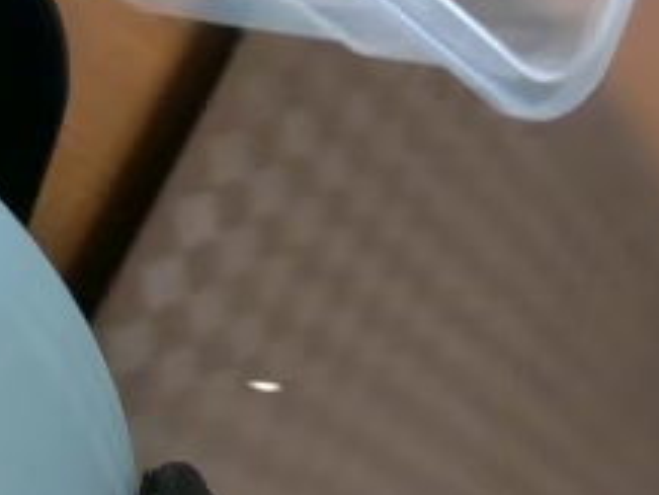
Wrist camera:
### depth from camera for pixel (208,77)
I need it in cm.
Pixel (208,77) sits about 24.0 cm away.

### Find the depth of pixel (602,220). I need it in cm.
Pixel (602,220) sits about 41.0 cm away.

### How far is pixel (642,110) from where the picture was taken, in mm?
It's 414 mm away.

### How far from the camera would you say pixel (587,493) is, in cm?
Close to 45.5 cm.

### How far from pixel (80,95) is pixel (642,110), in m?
Approximately 0.265 m.

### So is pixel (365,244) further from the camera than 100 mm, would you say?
Yes.

